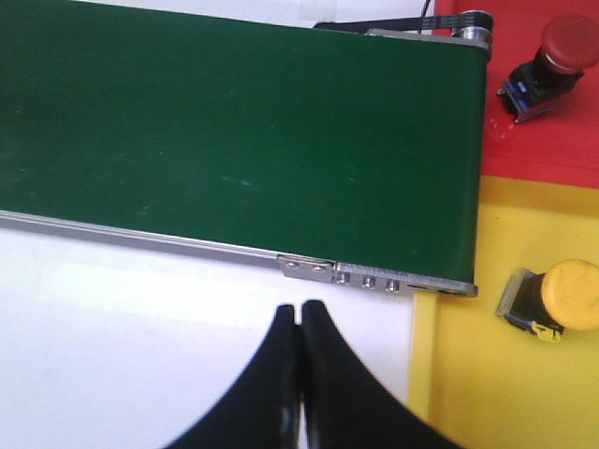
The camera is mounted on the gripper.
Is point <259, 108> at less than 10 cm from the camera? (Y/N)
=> N.
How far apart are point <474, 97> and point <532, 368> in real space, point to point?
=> About 180 mm, straight-line.
